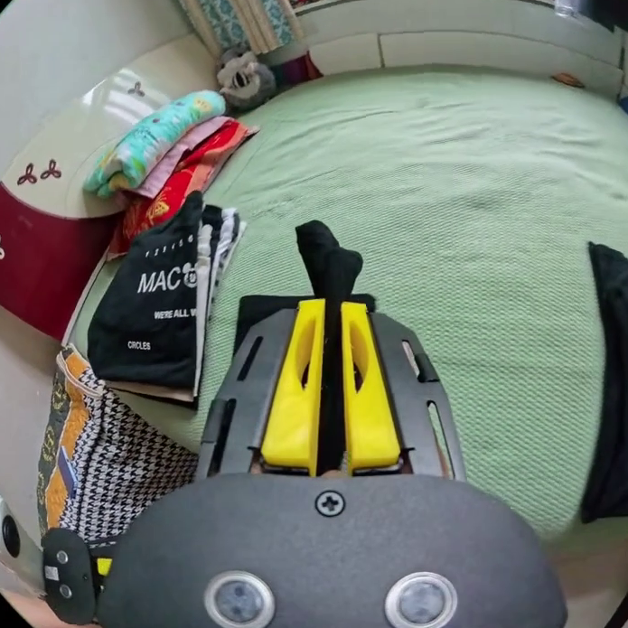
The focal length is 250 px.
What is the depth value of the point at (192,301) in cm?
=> 38.2 centimetres
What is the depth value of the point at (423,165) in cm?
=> 41.8 centimetres
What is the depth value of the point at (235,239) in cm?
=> 48.7 centimetres
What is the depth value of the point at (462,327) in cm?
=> 27.6 centimetres
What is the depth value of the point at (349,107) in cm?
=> 67.3 centimetres
